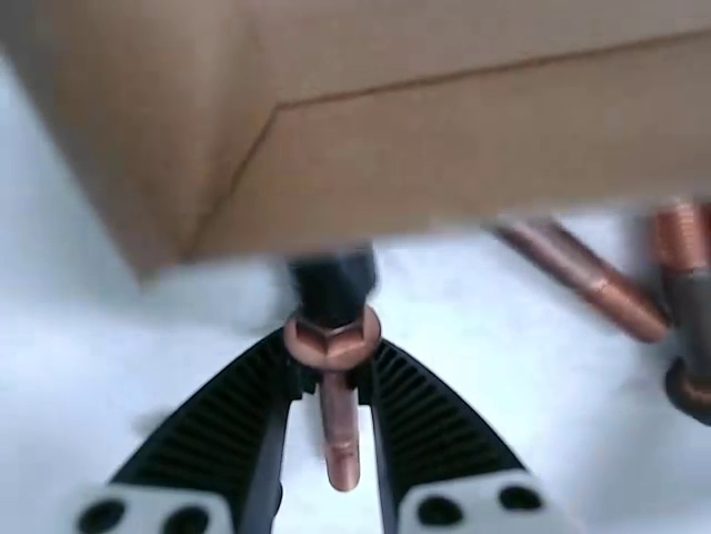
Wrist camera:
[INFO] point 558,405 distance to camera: 14 centimetres
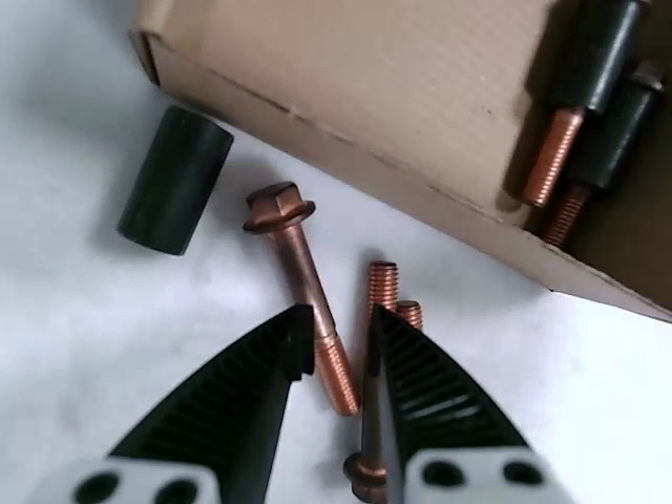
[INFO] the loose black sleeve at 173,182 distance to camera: 11 centimetres
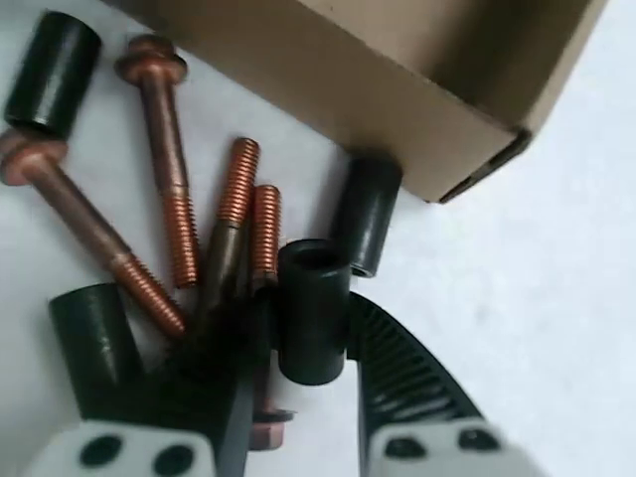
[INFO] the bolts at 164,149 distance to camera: 13 centimetres
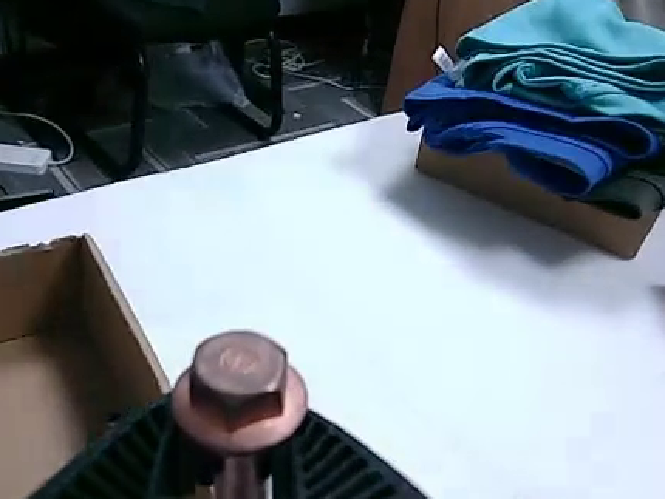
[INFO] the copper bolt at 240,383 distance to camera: 11 centimetres
